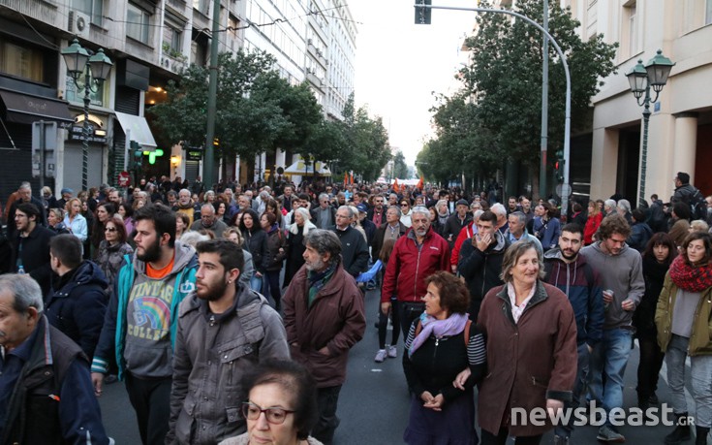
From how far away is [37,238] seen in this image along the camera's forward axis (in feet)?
23.8

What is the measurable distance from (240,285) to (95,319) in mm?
1484

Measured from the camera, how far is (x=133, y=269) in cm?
423

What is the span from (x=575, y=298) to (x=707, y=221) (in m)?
8.25

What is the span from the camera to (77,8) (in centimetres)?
2305

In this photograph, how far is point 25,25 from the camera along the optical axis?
20.7 meters

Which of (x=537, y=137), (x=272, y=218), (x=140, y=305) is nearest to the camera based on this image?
(x=140, y=305)

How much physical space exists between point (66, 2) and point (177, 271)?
21.6 metres

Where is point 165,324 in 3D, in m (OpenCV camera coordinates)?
(-1.18, 0.63, 4.00)

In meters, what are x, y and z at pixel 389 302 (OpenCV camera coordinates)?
(0.37, 0.88, 7.12)

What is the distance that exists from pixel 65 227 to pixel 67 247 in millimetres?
5659

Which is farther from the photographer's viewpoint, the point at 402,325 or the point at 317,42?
the point at 317,42

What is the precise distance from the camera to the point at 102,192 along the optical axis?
15523mm

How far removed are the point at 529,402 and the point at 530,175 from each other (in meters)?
36.7

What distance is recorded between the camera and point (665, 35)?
19297 millimetres

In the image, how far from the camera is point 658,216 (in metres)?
12.6

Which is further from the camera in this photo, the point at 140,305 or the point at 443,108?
the point at 443,108

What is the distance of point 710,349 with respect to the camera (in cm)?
529

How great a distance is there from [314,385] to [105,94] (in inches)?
1032

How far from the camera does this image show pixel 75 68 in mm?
14680

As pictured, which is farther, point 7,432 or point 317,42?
point 317,42

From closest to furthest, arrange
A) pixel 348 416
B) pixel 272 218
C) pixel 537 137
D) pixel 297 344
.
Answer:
pixel 297 344
pixel 348 416
pixel 272 218
pixel 537 137

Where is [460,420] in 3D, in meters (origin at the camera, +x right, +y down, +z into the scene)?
(0.66, 1.25, 4.11)
